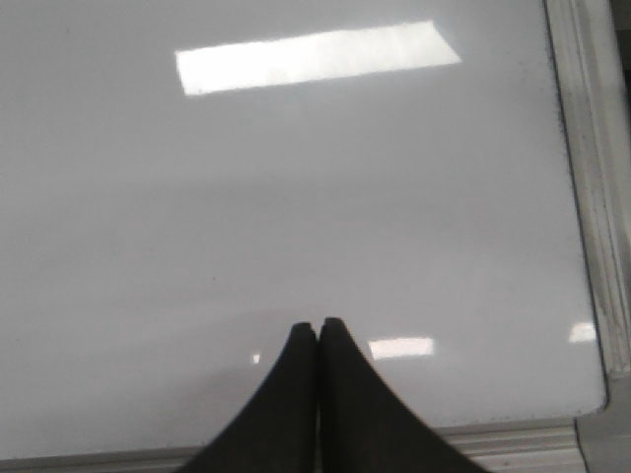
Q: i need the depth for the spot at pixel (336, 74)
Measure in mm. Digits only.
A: 157
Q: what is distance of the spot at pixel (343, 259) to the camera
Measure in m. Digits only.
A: 0.15
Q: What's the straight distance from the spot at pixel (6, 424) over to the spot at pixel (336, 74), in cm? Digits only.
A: 14
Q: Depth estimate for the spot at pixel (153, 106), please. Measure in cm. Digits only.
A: 15
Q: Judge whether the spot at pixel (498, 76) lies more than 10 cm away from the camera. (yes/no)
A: yes
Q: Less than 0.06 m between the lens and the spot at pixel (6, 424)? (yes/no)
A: no
